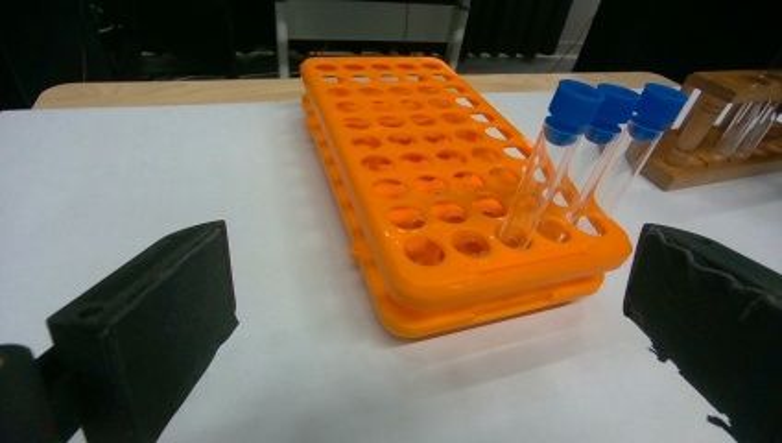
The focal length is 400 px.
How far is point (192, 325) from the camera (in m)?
0.073
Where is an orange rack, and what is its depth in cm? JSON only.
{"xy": [421, 150], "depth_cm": 23.5}
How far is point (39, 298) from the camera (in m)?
0.186
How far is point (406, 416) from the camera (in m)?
0.166
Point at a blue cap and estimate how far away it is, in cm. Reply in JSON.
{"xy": [576, 100], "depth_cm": 13.6}
